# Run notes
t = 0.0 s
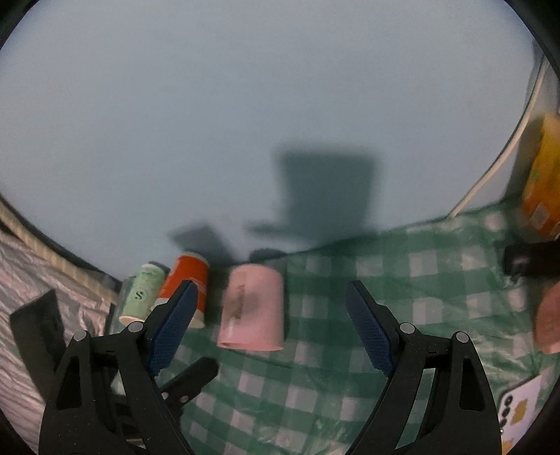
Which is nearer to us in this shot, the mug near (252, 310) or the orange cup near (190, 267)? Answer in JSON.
{"estimate": "mug"}
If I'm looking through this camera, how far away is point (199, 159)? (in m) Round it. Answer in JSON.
{"estimate_m": 0.19}
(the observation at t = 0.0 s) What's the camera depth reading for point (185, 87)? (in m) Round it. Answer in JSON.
{"estimate_m": 0.13}
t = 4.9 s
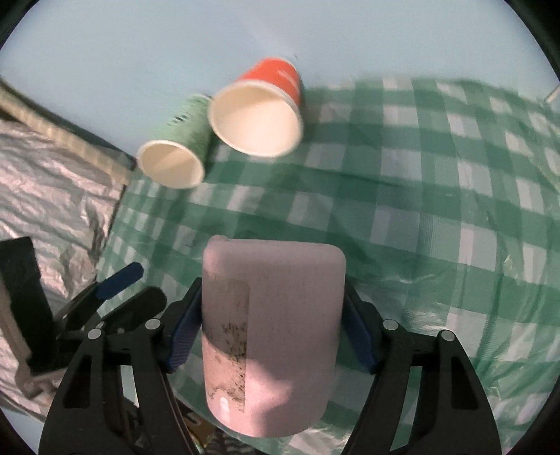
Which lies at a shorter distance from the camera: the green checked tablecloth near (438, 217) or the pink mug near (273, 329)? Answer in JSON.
{"estimate": "pink mug"}
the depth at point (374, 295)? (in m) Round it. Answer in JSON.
{"estimate_m": 0.13}
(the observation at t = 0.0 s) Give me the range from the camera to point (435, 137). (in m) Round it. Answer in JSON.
{"estimate_m": 0.14}
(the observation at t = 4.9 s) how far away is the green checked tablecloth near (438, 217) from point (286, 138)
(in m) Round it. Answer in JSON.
{"estimate_m": 0.16}
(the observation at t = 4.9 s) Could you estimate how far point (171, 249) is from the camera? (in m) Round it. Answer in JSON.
{"estimate_m": 0.24}
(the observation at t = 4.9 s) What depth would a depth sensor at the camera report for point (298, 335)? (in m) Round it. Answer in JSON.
{"estimate_m": 0.07}
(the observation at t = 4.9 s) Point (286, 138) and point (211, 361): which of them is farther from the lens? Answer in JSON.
{"estimate": "point (286, 138)"}
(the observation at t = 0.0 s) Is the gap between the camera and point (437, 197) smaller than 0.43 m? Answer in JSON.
{"estimate": true}
